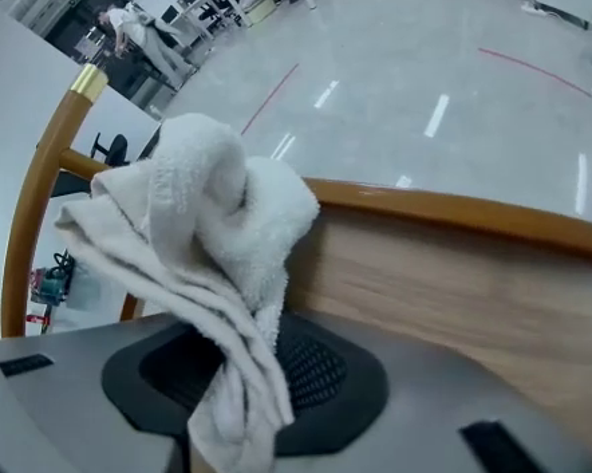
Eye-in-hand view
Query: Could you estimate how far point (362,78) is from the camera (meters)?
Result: 0.926 m
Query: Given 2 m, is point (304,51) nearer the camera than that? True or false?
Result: true
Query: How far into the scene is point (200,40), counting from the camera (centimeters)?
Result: 271.1 cm
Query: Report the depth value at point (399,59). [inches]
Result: 33.5 in
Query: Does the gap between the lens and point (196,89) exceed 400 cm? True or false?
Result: false
